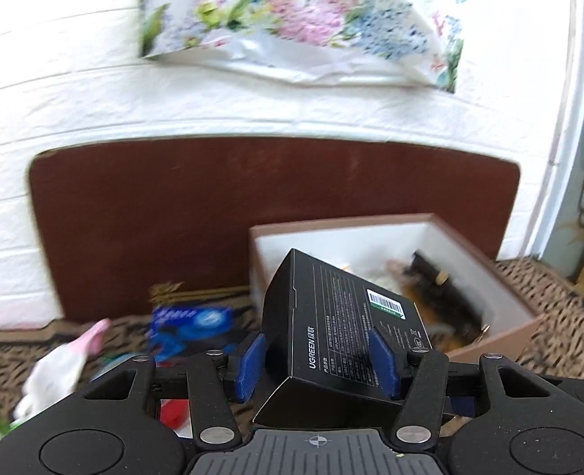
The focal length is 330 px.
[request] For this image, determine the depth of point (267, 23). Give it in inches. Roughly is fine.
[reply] 14 in
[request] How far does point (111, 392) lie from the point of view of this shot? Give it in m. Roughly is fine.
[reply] 0.08 m
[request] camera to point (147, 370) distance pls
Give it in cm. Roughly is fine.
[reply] 8 cm
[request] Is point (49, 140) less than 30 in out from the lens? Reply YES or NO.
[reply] YES
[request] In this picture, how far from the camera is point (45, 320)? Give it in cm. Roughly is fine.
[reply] 43 cm
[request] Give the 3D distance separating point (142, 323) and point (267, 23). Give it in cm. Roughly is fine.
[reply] 43 cm
